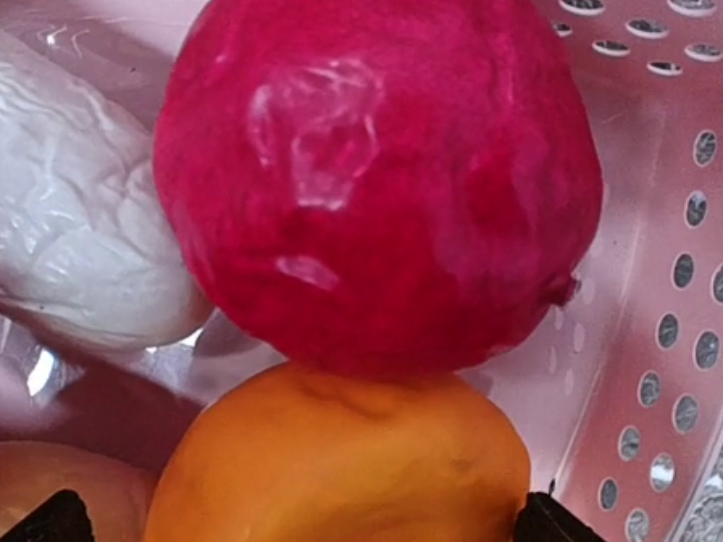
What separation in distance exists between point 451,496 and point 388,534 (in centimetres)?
1.3

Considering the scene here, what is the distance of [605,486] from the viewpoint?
0.422 feet

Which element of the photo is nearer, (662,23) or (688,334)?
(662,23)

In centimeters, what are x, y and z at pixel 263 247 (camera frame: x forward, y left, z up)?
(7.0, 1.3, 0.3)

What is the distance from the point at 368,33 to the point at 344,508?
69 mm

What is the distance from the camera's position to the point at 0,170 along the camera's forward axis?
79 mm

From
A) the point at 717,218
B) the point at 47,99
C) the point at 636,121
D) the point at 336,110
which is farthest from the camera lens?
the point at 636,121

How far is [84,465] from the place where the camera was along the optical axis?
0.11 metres

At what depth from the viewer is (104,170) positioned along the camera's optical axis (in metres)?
0.09

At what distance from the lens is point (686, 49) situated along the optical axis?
0.301 feet

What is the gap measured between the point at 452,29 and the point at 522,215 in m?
0.03

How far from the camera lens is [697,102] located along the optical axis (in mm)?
111

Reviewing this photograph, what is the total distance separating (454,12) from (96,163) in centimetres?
6.3

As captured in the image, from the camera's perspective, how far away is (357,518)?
84 millimetres

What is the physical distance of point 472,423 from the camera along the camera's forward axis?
0.09 metres

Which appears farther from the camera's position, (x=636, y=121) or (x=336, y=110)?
(x=636, y=121)

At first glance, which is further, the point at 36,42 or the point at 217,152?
the point at 36,42

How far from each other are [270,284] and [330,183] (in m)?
0.02

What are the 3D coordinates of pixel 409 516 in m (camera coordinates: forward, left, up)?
(0.088, -0.009, -0.042)

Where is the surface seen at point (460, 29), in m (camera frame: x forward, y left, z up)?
(0.066, -0.013, 0.031)

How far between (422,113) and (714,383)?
0.290ft

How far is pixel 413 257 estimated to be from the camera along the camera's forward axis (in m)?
0.07

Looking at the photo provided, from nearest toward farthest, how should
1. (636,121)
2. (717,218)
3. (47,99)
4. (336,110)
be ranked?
1. (336,110)
2. (47,99)
3. (717,218)
4. (636,121)
